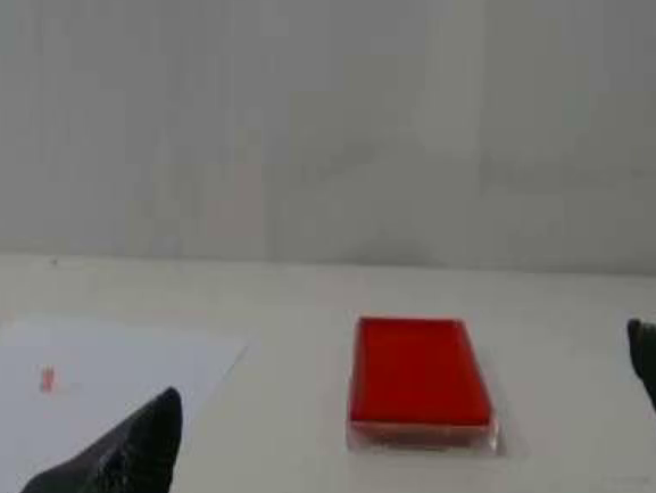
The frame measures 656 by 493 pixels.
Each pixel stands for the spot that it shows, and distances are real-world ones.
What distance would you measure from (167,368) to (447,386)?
0.653ft

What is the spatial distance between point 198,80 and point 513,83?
0.33m

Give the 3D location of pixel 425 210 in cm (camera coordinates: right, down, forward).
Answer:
(10.7, -2.9, 59.4)

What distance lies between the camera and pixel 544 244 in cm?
58.6

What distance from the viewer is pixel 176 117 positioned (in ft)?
2.00

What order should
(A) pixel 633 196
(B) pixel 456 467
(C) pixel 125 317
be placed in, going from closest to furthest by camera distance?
(B) pixel 456 467 → (C) pixel 125 317 → (A) pixel 633 196

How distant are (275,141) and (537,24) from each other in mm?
285

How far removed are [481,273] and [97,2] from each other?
456mm

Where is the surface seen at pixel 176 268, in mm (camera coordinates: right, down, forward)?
(-160, 18, 603)

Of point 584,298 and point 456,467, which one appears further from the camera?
point 584,298

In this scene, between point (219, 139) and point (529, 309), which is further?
point (219, 139)

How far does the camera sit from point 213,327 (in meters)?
0.47

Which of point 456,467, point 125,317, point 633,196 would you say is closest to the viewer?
point 456,467

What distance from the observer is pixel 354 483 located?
0.947 ft

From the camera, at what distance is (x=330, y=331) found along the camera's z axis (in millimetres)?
459

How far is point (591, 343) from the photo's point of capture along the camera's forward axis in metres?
0.44

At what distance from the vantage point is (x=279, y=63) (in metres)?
0.59

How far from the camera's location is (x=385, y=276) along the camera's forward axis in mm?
579

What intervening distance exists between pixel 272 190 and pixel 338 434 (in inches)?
12.46

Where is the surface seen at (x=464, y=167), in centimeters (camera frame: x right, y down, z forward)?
(14.6, -6.2, 58.3)

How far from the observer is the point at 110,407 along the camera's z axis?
0.36 m

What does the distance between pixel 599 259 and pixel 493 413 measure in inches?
13.16

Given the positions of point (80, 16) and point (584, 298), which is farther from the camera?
point (80, 16)
